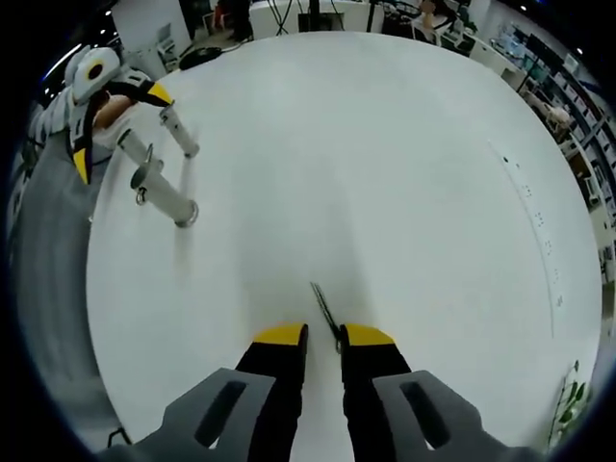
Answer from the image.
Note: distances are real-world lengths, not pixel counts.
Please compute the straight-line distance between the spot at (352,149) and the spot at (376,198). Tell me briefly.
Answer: Around 2.0 inches.
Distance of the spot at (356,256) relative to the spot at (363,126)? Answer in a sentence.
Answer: They're about 5.1 inches apart.
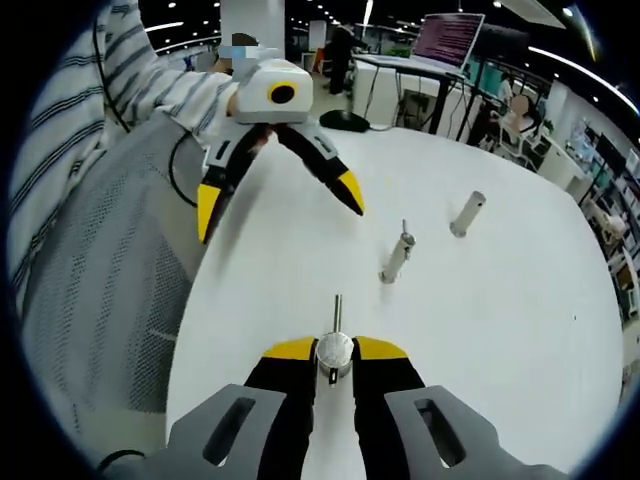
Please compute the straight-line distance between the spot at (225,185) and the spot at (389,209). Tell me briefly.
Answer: Around 7.7 inches.
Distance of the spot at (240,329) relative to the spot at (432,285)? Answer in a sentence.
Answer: They're about 7.7 inches apart.
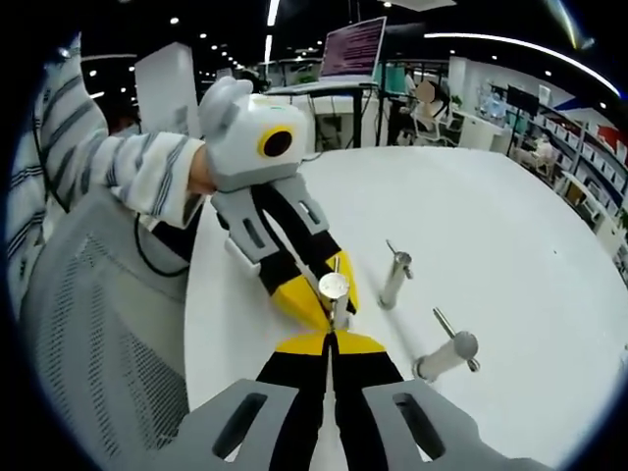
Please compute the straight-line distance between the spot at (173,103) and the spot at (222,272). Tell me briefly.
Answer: Around 158.5 inches.
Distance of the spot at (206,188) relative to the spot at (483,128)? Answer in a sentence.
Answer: They're about 140.7 inches apart.
